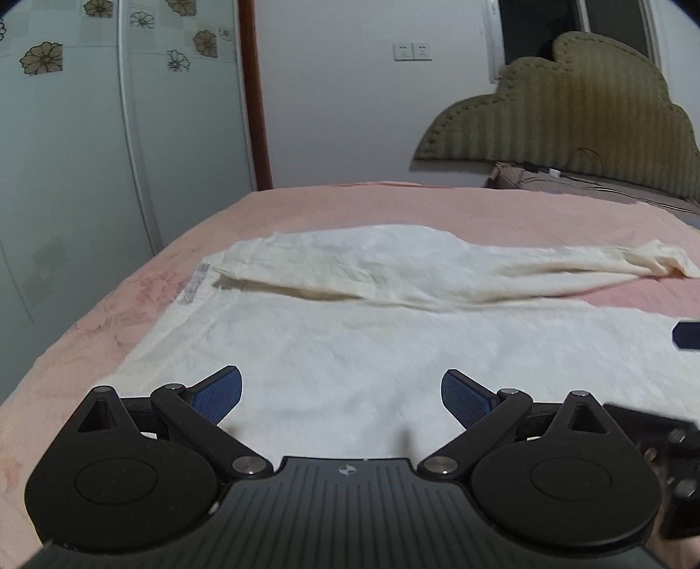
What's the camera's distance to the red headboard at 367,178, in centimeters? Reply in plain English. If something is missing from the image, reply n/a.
n/a
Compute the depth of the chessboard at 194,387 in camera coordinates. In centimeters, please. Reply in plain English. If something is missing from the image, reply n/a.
n/a
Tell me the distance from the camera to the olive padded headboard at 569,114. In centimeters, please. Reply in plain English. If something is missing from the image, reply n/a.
The estimated depth of the olive padded headboard at 569,114 from the camera is 113.8 centimeters.
